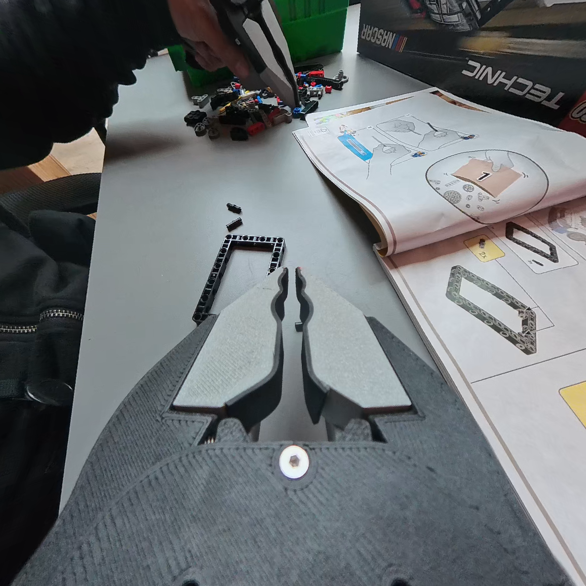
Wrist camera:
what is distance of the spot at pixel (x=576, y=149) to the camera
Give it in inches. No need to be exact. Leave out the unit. 8
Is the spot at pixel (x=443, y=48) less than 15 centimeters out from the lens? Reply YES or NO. NO.
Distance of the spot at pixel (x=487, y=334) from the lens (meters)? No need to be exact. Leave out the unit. 0.16
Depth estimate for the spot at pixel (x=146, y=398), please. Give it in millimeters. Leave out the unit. 65
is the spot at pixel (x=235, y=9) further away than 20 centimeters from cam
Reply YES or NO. YES.
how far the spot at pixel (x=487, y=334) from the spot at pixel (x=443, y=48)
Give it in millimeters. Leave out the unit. 369
